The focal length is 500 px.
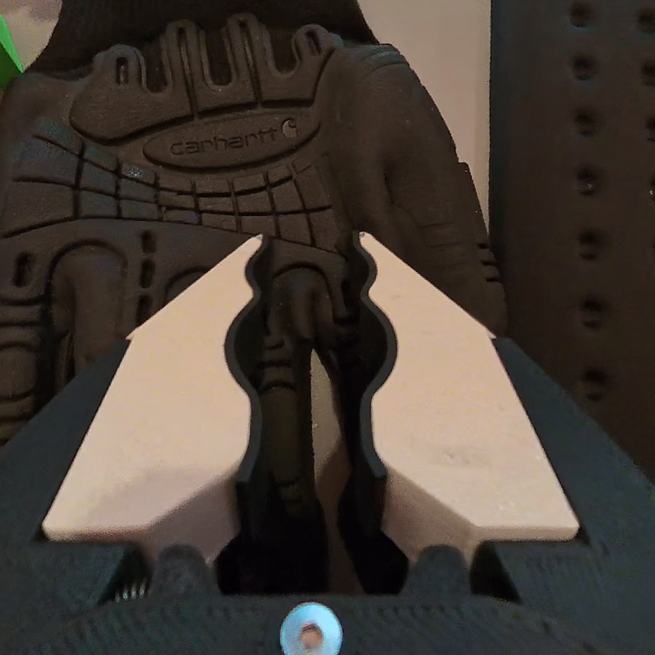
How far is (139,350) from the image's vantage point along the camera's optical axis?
0.091 metres

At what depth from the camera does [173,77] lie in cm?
14.5

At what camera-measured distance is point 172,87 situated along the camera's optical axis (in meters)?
0.145

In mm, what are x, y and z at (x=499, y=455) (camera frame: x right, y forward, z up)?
(25, 74, -18)

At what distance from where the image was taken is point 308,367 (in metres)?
0.140

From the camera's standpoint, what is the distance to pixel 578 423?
79 millimetres

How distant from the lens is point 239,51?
0.485 ft

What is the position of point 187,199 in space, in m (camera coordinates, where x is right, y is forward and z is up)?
(-0.041, 0.142, 0.038)

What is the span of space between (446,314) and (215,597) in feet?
0.219

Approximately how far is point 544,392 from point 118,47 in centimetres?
15.4

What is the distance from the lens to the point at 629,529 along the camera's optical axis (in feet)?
0.215

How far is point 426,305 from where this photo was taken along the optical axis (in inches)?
4.08

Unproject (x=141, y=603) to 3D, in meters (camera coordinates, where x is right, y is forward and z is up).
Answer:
(-0.019, 0.054, -0.028)

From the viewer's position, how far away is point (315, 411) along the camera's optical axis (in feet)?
0.504
